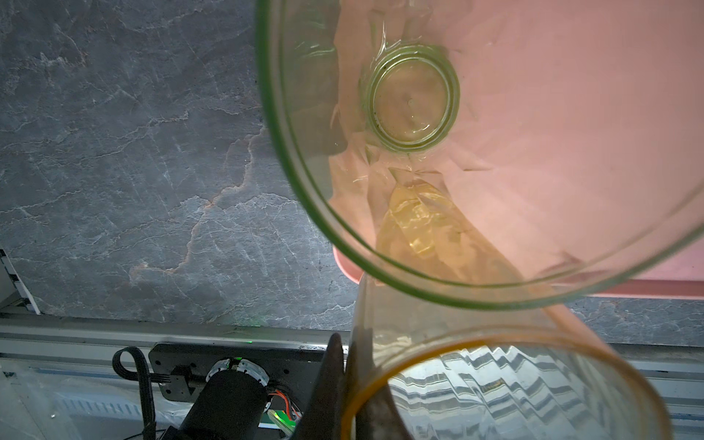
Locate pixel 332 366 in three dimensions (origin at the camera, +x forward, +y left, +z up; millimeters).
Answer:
(76, 6, -45)

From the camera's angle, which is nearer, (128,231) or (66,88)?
(66,88)

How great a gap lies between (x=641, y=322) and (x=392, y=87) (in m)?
0.28

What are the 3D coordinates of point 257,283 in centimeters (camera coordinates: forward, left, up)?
(23.0, 8.8, -6.5)

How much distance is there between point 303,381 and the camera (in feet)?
0.81

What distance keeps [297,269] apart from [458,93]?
181mm

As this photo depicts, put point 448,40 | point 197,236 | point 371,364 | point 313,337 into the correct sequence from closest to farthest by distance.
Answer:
1. point 371,364
2. point 448,40
3. point 197,236
4. point 313,337

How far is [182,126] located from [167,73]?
0.04 m

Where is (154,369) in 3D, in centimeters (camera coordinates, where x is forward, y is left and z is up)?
(26.5, 21.2, -16.1)

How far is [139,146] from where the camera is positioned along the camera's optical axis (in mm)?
199

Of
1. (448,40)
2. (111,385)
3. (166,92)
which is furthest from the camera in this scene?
(111,385)

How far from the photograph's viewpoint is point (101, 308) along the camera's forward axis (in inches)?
10.19

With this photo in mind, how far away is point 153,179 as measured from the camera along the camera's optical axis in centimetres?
20.7

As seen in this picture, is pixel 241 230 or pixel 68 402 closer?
pixel 241 230

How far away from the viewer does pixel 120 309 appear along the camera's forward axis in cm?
25.7

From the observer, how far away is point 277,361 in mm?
247

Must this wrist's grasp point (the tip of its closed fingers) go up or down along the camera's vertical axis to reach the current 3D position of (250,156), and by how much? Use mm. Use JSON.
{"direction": "up", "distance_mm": 90}

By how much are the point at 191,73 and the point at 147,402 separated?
0.963 ft

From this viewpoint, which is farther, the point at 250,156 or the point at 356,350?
the point at 250,156

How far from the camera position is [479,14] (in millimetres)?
149

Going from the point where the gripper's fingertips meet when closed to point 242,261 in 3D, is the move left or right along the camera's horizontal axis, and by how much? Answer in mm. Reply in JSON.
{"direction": "left", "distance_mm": 99}

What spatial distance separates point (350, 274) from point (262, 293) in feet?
0.30

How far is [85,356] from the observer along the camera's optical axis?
11.03 inches

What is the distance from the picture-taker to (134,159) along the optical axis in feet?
0.67

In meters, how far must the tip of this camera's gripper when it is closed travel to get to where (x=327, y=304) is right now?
0.14

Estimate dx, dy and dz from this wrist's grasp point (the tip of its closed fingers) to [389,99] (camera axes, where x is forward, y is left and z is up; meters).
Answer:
(0.074, -0.026, 0.121)

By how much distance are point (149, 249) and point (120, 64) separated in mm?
144
